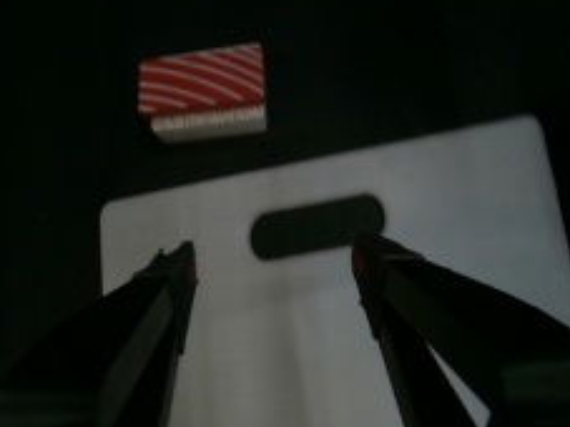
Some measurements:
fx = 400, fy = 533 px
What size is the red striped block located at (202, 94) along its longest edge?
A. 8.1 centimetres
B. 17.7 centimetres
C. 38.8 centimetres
A
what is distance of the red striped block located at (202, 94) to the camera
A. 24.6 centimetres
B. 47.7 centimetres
A
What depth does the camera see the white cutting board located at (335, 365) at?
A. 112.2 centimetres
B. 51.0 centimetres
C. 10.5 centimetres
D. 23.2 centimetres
D
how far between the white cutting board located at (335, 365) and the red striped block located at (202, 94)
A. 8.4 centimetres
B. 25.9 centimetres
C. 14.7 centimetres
C
